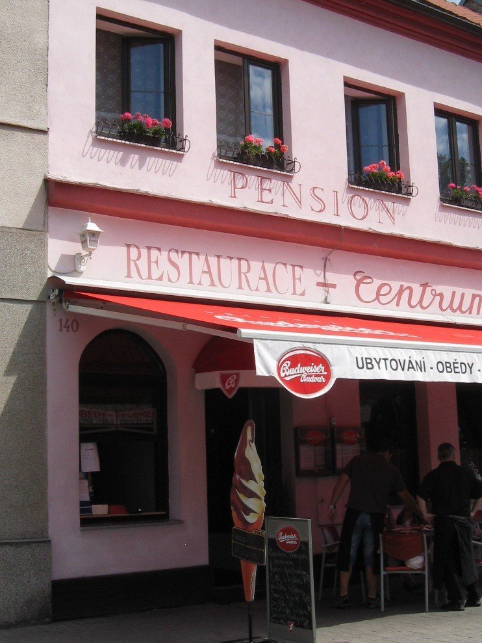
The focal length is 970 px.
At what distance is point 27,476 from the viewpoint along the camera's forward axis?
921 cm

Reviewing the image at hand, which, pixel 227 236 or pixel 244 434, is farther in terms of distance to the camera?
pixel 227 236

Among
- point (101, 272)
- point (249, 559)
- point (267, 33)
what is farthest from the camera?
point (267, 33)

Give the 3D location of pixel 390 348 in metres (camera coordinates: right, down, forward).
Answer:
(1.38, 0.25, 8.96)

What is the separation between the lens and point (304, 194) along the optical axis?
11.9 metres

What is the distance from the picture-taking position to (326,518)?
39.6 feet

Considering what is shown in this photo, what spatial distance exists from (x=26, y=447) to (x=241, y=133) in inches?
182

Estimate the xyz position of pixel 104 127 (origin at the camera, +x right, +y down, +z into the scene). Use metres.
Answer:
(-1.46, -2.06, 10.33)

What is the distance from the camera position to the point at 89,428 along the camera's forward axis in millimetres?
10070

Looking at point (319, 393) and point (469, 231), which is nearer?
point (319, 393)

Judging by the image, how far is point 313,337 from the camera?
8.29 meters

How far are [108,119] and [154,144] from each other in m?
0.57

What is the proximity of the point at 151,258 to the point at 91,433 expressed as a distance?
1.92 m

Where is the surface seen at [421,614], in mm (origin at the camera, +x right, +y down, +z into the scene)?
(1796, 2912, 9736)

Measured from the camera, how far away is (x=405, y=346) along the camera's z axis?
918cm

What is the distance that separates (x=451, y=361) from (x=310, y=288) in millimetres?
2625

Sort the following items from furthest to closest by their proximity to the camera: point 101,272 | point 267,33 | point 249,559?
point 267,33, point 101,272, point 249,559

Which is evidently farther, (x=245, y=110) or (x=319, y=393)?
(x=245, y=110)

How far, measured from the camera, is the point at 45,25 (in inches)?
388

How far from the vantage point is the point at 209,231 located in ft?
35.6

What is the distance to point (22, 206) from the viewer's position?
9481 millimetres

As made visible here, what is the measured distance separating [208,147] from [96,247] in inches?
78.0

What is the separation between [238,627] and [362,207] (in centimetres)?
570
